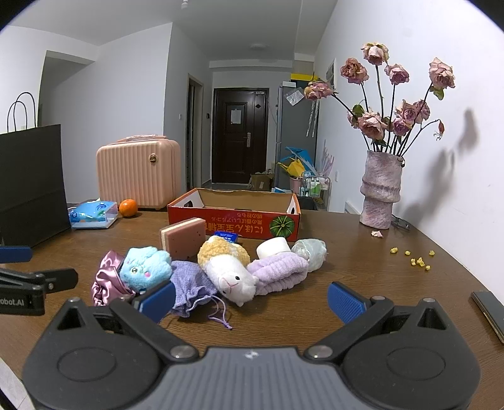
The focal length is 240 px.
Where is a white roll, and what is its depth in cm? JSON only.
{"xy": [273, 248], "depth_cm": 40.9}
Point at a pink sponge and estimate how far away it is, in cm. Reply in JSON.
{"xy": [183, 238], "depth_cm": 43.8}
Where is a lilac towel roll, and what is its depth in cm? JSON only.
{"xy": [279, 273], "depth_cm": 35.5}
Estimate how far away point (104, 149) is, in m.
0.668
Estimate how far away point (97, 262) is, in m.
0.416
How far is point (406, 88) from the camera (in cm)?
69.8
